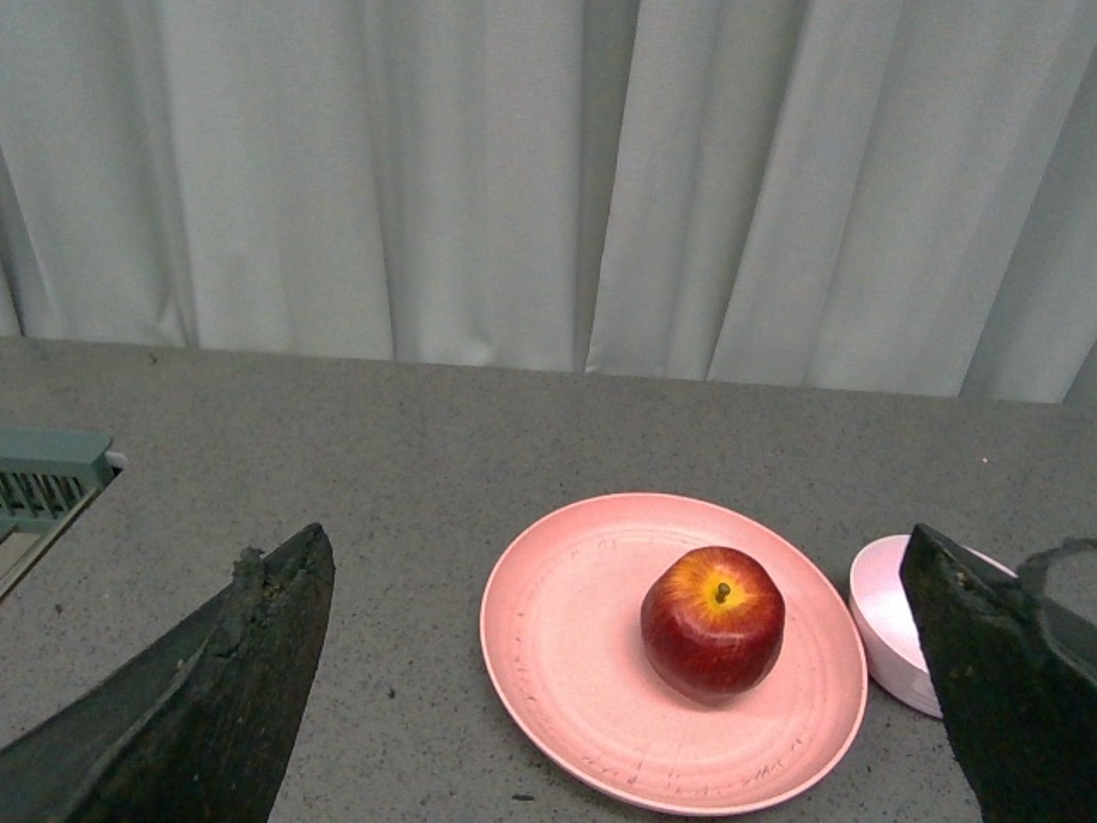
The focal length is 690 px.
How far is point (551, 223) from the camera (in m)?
0.62
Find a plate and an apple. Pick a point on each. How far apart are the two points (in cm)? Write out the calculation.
Plate: at (573, 678), depth: about 40.1 cm
Apple: at (713, 609), depth: about 36.2 cm
Offset across the image: about 8.9 cm
Depth offset = 40.1 - 36.2 = 3.9 cm
Total distance = sqrt(offset across the image^2 + depth offset^2) = sqrt(8.9^2 + 3.9^2) = 9.7 cm
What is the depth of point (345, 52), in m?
0.55
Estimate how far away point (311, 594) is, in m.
0.09
